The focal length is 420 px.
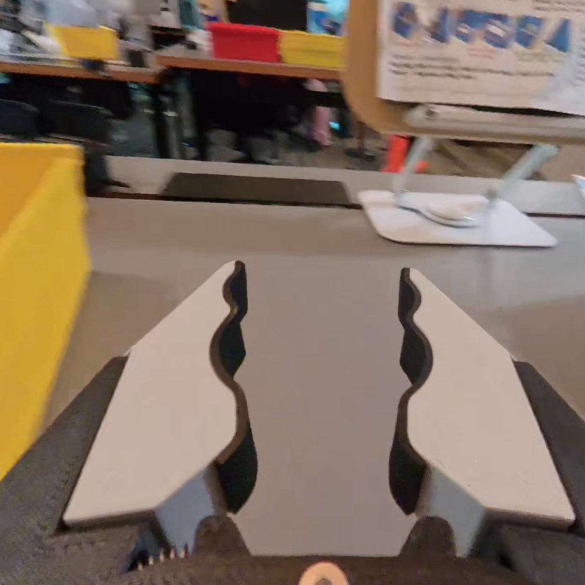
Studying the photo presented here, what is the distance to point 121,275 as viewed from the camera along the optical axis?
0.388 meters

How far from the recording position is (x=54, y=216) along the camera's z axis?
276 mm

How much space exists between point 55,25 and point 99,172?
182.1 cm

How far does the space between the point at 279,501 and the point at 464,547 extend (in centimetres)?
16.1

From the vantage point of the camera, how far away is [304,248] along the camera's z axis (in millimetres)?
449

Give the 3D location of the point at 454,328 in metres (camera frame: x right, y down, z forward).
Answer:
(0.040, 0.009, 0.097)

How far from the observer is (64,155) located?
333 mm

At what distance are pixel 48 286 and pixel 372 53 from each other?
32.6cm

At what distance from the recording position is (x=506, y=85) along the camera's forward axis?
1.237ft

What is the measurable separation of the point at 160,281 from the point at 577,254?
466 mm

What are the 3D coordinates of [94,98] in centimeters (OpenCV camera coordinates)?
(-73.3, -73.5, 170.5)

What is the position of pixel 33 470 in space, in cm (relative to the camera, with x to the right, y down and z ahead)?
(-4.1, 2.9, 7.2)

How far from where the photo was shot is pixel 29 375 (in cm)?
23.3

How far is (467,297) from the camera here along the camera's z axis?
14.91 inches

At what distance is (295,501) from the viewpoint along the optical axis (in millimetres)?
207

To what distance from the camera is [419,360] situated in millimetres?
98
